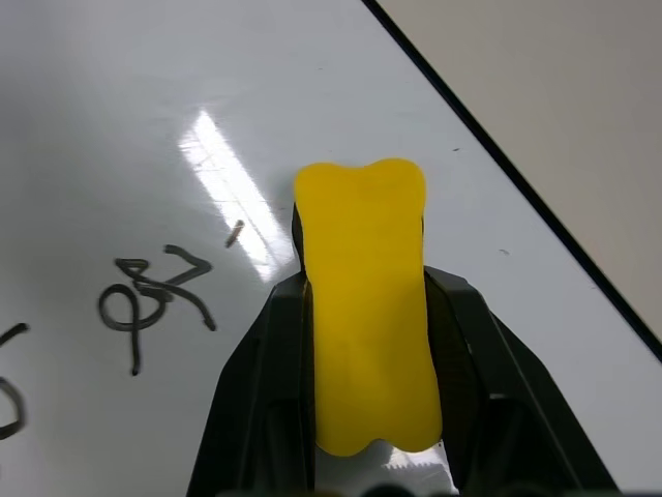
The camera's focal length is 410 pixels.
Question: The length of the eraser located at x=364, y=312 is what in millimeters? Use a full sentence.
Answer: End to end, the eraser located at x=364, y=312 spans about 58 millimeters.

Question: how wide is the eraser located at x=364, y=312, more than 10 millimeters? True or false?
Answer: true

